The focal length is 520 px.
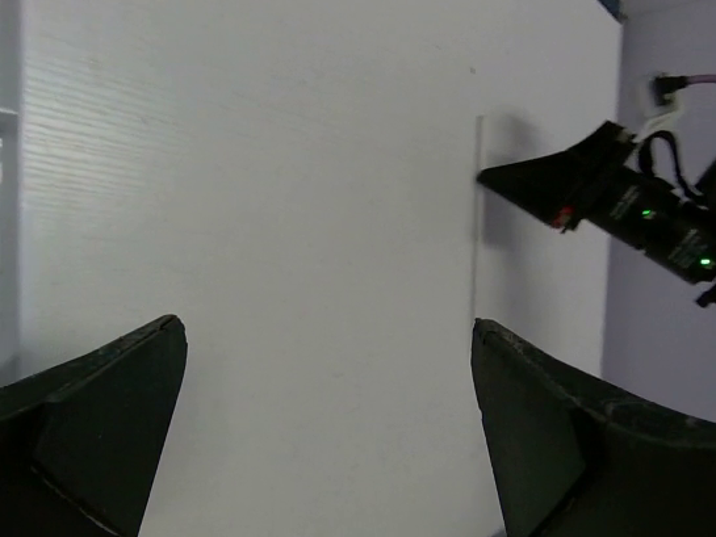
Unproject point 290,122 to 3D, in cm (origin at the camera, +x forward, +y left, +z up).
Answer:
(33.9, 4.4, 9.6)

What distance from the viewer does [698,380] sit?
738 millimetres

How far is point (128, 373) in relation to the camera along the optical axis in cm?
11.0

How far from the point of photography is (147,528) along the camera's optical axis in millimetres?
283

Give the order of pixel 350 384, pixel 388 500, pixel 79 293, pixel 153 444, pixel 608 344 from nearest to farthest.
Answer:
1. pixel 153 444
2. pixel 79 293
3. pixel 350 384
4. pixel 388 500
5. pixel 608 344

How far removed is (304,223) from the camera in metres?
0.352

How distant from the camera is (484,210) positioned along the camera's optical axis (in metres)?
0.515

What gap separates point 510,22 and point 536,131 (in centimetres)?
12.1

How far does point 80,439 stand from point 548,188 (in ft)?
1.450

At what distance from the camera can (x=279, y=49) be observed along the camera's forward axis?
32.9 centimetres

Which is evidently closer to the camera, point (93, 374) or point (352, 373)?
point (93, 374)

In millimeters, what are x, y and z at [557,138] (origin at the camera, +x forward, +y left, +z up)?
(624, -240, 156)

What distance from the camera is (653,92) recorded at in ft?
1.420

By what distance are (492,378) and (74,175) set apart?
0.726 ft

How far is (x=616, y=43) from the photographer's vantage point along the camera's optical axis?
2.458 ft

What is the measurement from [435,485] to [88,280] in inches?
14.42

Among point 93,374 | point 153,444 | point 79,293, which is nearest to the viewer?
point 93,374

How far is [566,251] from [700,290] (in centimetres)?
23.9

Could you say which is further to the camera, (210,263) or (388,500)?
(388,500)

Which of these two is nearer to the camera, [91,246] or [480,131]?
[91,246]

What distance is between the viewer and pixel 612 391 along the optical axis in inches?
3.60

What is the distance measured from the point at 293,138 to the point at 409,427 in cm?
26.4

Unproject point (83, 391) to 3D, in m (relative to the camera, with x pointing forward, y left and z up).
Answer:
(0.092, 0.050, -0.022)
